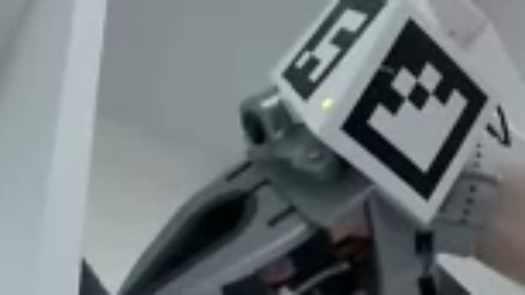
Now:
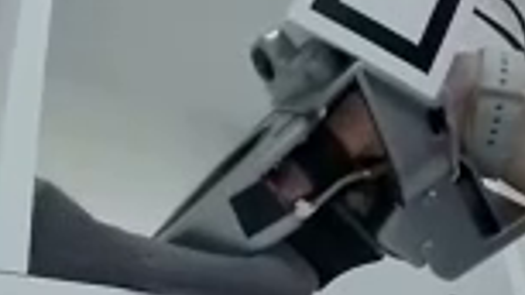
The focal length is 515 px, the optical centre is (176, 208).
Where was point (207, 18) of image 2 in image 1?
[236, 56]
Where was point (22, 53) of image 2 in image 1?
[71, 76]
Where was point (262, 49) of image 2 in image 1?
moved
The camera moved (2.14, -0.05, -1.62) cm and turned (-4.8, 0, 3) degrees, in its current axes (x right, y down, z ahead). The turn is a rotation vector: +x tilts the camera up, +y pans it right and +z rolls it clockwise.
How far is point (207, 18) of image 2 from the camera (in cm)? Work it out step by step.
In image 1: (236, 56)
Lens distortion: too large to triangulate
Depth by eye ≈ 47.1 cm
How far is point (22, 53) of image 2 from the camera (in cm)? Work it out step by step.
In image 1: (71, 76)
Lens distortion: too large to triangulate
Depth by eye ≈ 21.5 cm
